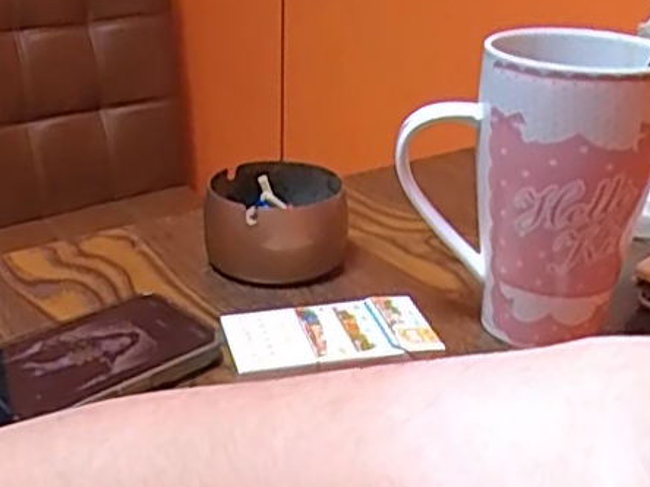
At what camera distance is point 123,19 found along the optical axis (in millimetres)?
1384

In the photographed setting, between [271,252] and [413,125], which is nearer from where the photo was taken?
[413,125]

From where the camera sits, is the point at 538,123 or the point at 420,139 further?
the point at 420,139

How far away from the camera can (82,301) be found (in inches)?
19.15

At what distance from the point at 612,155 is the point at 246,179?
24.1cm

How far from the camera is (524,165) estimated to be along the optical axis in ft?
1.36

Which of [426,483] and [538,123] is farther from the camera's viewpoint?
[538,123]

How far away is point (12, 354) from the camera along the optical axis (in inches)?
16.70

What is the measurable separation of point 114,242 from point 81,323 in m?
0.12

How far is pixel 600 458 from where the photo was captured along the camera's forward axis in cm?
10.9

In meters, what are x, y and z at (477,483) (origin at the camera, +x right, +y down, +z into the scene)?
(0.020, 0.031, 0.116)

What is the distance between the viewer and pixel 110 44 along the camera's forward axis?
1432mm

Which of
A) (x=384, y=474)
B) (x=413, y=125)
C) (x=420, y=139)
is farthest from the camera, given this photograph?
(x=420, y=139)

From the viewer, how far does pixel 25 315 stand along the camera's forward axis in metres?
0.48

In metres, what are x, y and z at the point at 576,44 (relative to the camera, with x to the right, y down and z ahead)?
(0.130, -0.104, 0.459)

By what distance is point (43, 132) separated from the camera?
1.41 metres

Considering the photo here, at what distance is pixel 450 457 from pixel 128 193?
138.7 cm

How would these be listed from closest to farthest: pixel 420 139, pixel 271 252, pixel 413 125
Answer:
pixel 413 125
pixel 271 252
pixel 420 139

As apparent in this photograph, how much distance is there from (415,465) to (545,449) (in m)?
0.02

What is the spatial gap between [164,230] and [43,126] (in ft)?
2.87

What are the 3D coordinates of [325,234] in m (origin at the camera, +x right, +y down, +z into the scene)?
(0.000, -0.006, 0.533)

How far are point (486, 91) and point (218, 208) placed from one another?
0.562 feet

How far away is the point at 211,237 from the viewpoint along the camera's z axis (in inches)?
20.36
